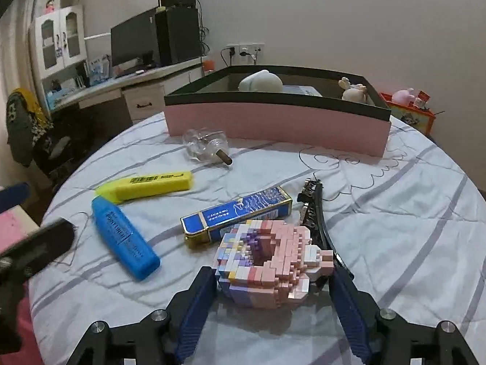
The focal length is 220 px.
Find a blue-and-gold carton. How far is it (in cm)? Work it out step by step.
Pixel: (236, 216)
Edge pixels: (184, 234), (291, 198)
Size in the image = sqrt((291 - 184)^2 + (234 - 198)^2) = 113 px
Physical size ≈ 7.7 cm
Distance = focal length * physical size / size in the image = 220 * 7.7 / 113 = 15.0 cm
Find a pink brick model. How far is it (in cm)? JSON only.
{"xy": [268, 264], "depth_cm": 10.5}
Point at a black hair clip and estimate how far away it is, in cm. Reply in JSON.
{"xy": [317, 216], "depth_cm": 15.1}
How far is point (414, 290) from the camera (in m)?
0.11
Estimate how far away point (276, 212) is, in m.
0.16
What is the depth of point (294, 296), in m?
0.10
